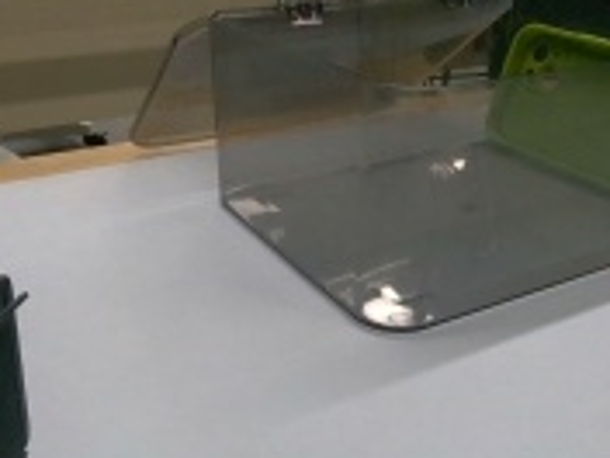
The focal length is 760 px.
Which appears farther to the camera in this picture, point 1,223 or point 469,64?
point 469,64

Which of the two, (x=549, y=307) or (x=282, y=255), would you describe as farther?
(x=282, y=255)

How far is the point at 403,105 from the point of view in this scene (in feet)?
0.831

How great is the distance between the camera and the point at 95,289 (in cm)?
32.3

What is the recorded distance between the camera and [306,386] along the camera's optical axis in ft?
0.865

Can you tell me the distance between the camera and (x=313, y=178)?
30.3 centimetres

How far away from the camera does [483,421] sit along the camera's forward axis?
0.814 ft

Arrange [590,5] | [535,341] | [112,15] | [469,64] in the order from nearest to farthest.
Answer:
1. [535,341]
2. [590,5]
3. [469,64]
4. [112,15]

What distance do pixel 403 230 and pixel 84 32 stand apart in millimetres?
1276

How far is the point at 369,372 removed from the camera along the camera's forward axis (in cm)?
27.3

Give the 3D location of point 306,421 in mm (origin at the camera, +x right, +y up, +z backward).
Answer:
(1, -64, -247)

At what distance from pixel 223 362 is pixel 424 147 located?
10.7cm

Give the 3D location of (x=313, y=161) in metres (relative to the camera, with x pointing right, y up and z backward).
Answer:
(0.003, 0.027, -0.300)

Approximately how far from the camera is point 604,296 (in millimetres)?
323

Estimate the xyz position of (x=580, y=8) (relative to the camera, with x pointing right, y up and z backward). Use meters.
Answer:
(0.161, 0.129, -0.445)

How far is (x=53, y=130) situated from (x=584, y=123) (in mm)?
1308

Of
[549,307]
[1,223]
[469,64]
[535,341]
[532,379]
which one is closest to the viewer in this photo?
[532,379]

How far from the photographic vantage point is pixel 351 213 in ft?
0.927

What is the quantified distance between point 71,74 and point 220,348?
126.7 centimetres

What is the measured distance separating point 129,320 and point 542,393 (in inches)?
6.29

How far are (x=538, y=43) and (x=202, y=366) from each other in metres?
0.309

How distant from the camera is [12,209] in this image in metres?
0.396
